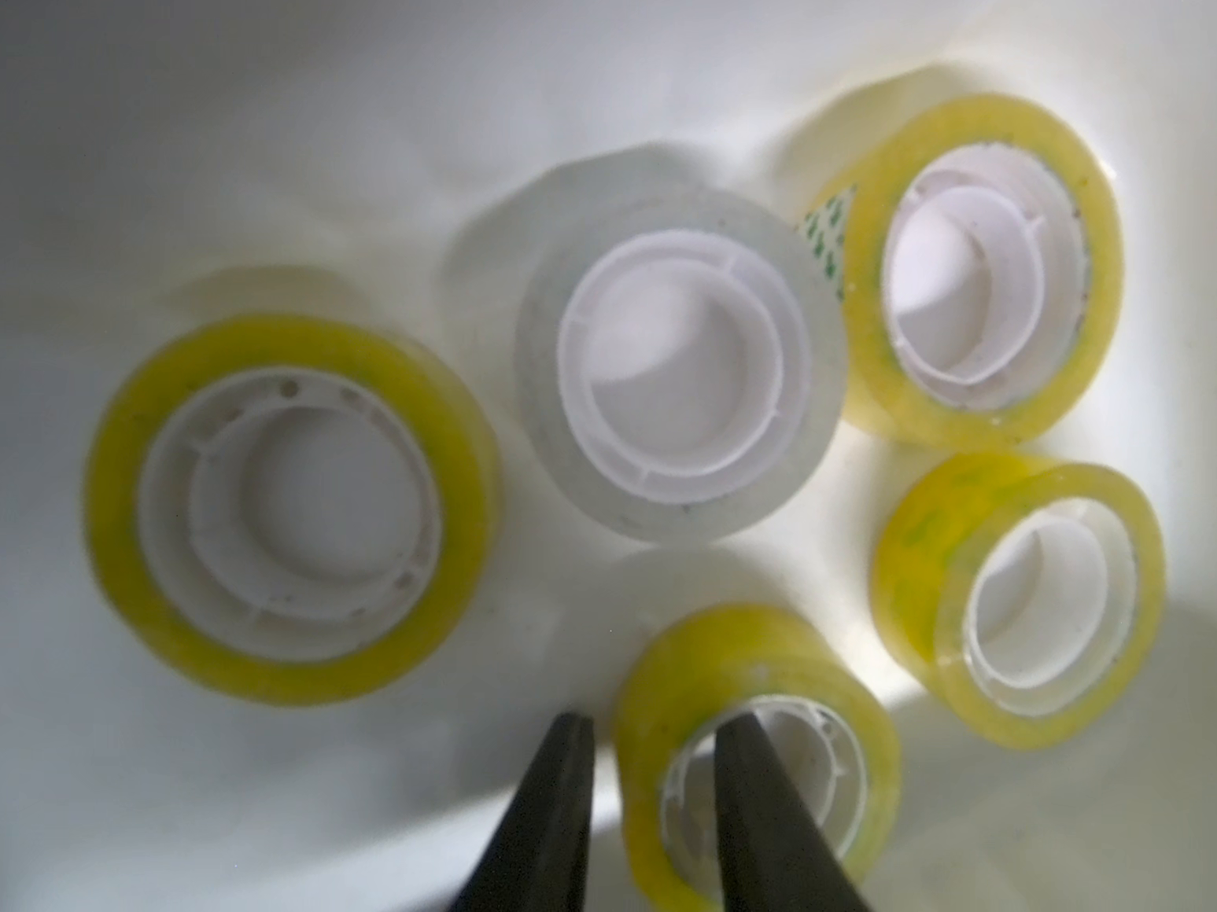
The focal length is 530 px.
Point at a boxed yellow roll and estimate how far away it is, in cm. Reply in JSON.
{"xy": [965, 232], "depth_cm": 8.7}
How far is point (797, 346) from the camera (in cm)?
7.5
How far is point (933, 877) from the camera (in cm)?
10.7
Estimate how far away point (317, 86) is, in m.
0.076
